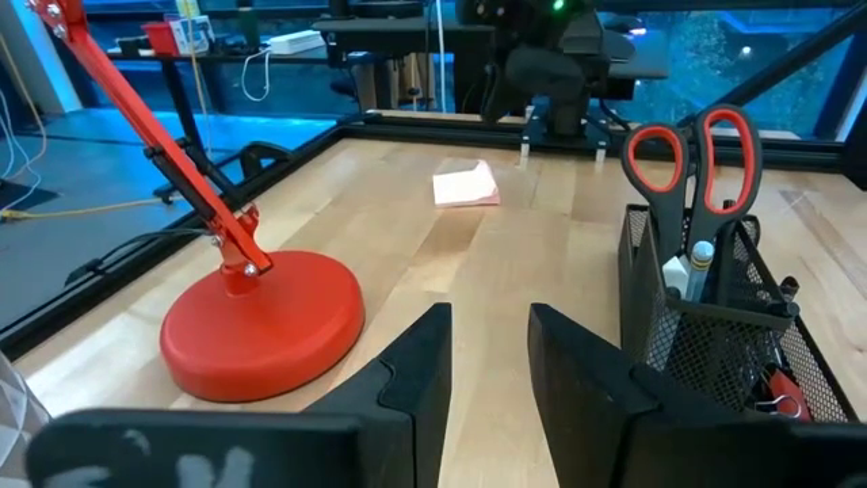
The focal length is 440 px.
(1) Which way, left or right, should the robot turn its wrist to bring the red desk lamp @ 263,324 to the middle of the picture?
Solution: left
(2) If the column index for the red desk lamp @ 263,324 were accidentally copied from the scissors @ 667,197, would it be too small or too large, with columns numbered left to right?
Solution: too large
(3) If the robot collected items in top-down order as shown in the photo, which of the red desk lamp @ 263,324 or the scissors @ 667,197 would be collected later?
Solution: the red desk lamp
